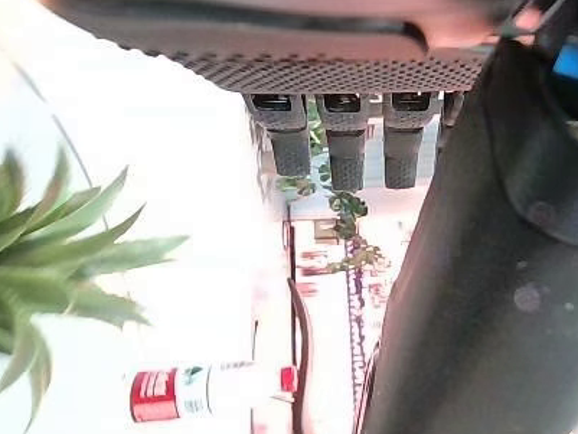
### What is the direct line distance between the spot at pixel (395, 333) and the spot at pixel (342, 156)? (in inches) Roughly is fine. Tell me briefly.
Approximately 4 in.

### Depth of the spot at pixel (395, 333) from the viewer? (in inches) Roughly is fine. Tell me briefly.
That's 3 in.

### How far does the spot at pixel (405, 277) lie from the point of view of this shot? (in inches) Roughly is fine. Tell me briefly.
Maybe 3 in.

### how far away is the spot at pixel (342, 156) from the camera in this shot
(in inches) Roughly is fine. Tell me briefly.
Estimated at 7 in.

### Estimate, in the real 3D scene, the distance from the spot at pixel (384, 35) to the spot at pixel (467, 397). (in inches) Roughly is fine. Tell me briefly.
Around 2 in, point to point.

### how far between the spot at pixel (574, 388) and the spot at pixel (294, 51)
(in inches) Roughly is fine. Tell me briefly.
Approximately 3 in.

